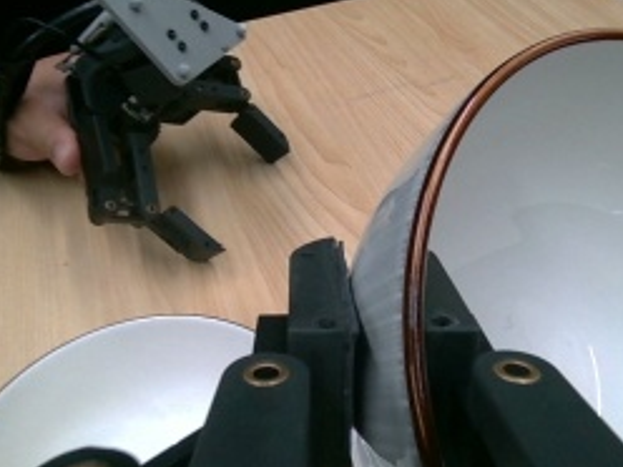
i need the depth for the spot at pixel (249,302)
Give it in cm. Roughly 30.9 centimeters.
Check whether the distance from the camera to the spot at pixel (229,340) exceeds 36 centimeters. no
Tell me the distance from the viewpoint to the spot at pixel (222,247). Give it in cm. It's 31.3 centimeters away.
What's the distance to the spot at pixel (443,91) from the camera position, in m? Roughly 0.435 meters from the viewpoint.
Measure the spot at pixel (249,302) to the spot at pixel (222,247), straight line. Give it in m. Estimated: 0.035 meters.
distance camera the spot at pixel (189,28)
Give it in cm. 26.8 centimeters from the camera.
